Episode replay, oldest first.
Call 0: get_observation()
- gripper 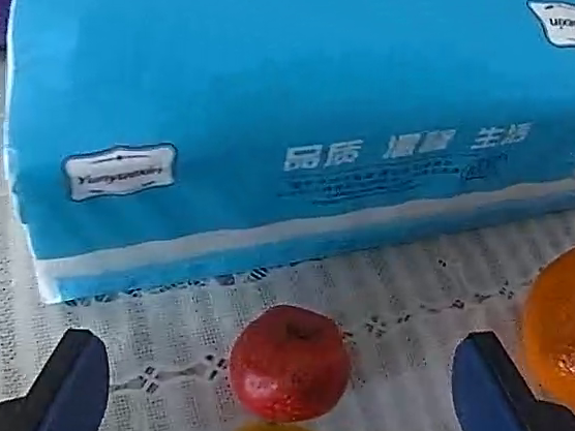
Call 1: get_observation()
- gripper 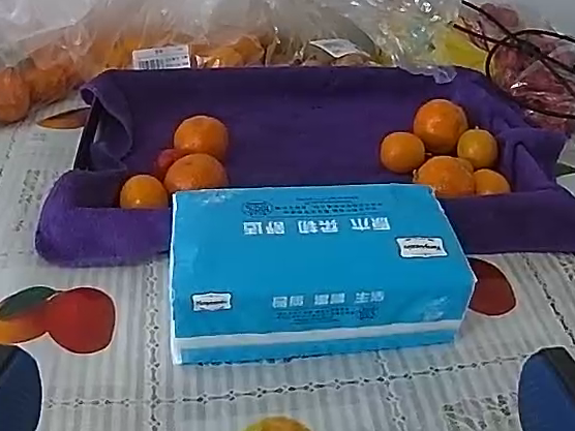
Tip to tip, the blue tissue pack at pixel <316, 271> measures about 153 mm.
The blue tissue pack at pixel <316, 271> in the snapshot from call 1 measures 94 mm across.
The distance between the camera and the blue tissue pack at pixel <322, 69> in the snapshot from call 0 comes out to 118 mm.
